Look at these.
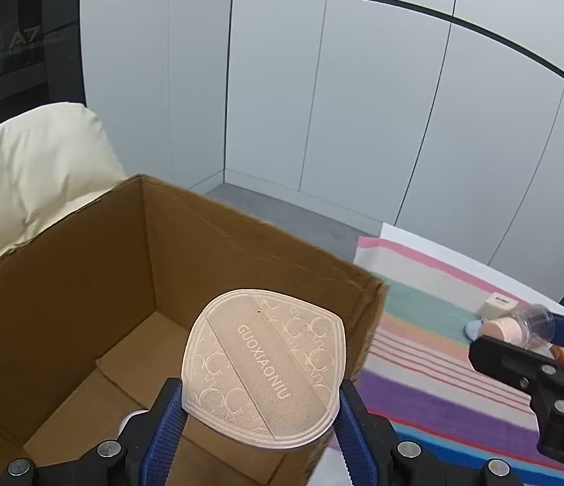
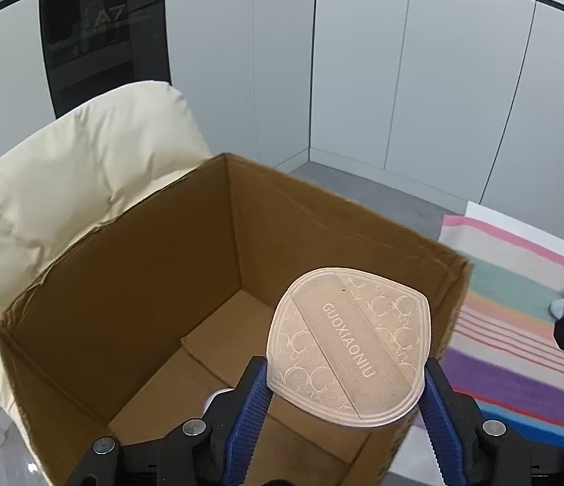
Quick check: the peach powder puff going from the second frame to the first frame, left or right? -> Left
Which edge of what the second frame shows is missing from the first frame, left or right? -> Left
